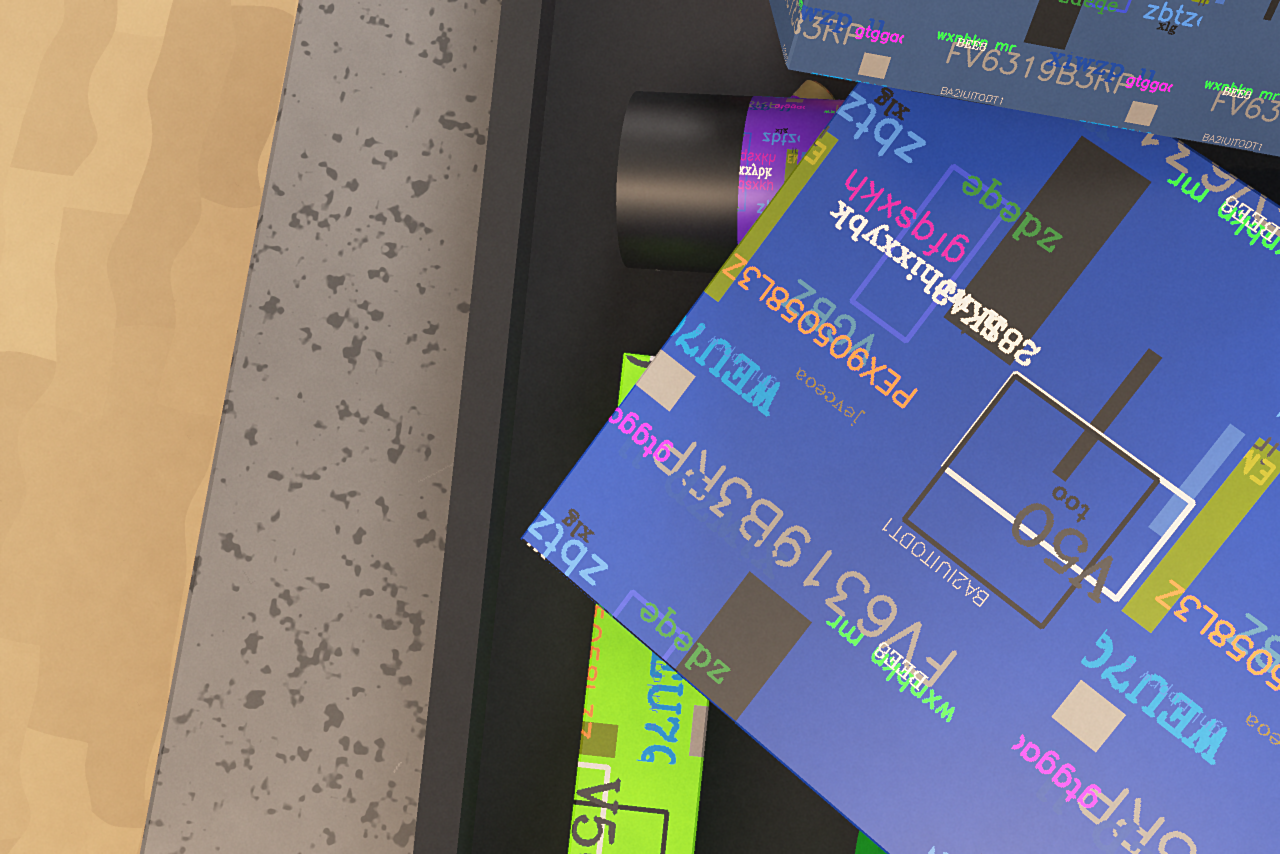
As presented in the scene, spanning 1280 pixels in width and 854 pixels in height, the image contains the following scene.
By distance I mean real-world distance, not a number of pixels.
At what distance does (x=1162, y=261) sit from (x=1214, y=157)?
0.19 meters

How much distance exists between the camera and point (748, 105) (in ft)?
1.92

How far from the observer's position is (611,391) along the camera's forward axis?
2.097ft

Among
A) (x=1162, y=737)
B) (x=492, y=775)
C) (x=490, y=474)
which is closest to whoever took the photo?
(x=1162, y=737)

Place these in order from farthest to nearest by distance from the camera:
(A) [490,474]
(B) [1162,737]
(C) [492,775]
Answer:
1. (C) [492,775]
2. (A) [490,474]
3. (B) [1162,737]

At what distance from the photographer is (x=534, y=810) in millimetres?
613

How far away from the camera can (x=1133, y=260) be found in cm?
49.0

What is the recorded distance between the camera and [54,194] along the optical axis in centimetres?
156.0

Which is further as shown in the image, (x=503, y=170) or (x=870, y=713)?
(x=503, y=170)

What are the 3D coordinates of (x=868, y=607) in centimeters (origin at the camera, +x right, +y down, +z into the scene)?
(6.5, 5.1, 50.5)

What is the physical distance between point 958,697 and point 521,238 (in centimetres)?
21.0

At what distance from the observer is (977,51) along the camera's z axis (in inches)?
17.58

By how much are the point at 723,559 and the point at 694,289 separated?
154mm

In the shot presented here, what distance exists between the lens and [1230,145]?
0.47 meters

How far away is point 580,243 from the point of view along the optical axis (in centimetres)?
64.8

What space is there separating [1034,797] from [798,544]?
0.10m

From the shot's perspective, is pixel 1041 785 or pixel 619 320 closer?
pixel 1041 785

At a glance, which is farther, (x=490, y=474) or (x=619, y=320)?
(x=619, y=320)

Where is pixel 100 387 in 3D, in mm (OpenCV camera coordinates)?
(-463, -34, 1532)

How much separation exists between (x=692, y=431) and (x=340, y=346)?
0.565 feet

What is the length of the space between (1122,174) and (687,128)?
14.9 centimetres

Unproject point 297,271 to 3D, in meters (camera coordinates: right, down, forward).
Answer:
(-0.124, -0.056, 0.647)

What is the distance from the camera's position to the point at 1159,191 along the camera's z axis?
1.606ft
